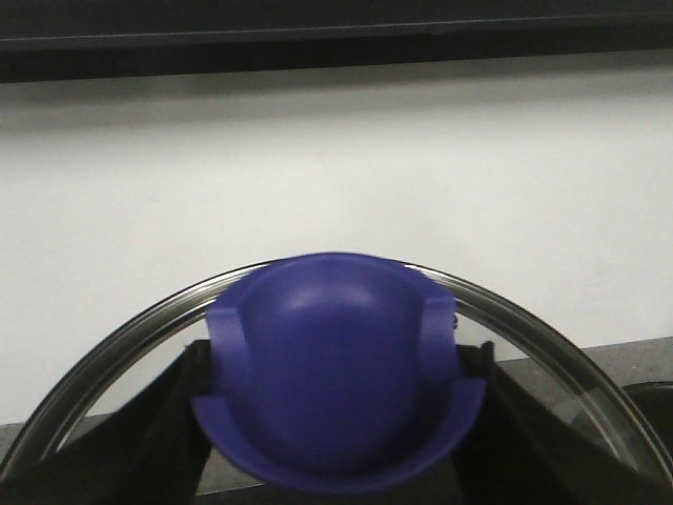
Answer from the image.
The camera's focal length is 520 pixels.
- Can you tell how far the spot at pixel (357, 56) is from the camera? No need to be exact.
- 301 millimeters
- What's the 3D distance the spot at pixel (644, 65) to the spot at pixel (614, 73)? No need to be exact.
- 25 millimeters
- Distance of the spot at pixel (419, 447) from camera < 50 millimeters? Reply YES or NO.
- NO
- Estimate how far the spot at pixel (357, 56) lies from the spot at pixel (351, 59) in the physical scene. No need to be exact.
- 3 millimeters
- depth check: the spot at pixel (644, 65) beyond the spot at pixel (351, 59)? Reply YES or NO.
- YES
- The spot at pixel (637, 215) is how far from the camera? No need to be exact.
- 468 millimeters
